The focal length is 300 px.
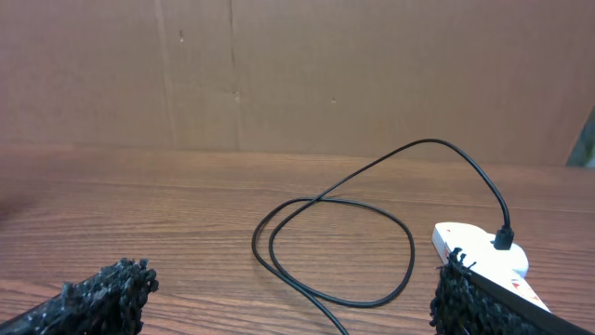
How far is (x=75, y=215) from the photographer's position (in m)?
0.435

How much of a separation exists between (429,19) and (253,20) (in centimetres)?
30.8

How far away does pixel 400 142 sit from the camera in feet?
2.011

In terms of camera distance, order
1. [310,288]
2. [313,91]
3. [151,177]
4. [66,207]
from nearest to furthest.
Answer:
[310,288]
[66,207]
[151,177]
[313,91]

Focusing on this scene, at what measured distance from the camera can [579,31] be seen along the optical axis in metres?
0.499

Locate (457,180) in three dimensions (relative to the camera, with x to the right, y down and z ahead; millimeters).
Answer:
(292, 26, 538)

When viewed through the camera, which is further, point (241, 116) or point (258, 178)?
point (241, 116)

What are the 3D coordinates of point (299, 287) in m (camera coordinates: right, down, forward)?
(0.005, 0.128, 0.321)

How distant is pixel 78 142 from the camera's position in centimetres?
68.4

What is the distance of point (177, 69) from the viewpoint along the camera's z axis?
59.2cm

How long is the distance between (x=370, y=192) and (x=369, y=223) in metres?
0.090

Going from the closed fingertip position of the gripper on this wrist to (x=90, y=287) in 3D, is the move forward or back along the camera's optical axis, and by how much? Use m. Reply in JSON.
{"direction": "back", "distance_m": 0.024}

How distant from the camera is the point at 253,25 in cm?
54.6

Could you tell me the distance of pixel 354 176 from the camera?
0.550m

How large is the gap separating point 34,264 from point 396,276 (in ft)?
1.362

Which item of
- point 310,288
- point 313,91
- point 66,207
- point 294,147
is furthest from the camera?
point 294,147

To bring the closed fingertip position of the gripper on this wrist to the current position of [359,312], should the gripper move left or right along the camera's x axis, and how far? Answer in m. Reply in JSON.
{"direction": "right", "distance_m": 0.063}

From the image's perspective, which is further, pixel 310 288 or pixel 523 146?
pixel 523 146

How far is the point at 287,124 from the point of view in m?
0.618

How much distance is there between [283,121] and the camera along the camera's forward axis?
61.6cm

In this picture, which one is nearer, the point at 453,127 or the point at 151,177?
the point at 151,177

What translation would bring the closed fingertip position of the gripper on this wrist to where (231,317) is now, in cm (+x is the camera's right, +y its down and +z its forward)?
(-6.0, 11.0, 19.3)

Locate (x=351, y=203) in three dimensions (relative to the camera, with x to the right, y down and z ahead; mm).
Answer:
(88, 57, 469)

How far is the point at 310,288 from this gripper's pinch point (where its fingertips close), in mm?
243

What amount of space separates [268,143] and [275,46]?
193 millimetres

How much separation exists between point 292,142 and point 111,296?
566 mm

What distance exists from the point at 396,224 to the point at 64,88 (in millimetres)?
704
